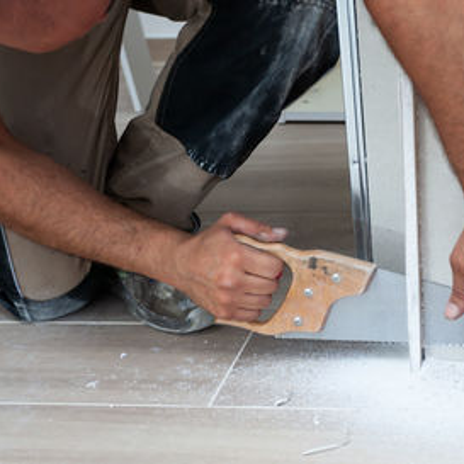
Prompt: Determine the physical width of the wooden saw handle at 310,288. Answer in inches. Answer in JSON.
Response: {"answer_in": 4.8}

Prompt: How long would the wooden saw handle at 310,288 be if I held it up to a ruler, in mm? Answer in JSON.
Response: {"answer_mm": 227}

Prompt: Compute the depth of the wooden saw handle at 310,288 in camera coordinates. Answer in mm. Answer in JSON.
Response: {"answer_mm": 1857}

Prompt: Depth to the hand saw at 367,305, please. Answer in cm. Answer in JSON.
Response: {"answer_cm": 188.1}

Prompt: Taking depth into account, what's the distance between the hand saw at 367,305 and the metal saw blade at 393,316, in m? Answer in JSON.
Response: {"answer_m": 0.045}

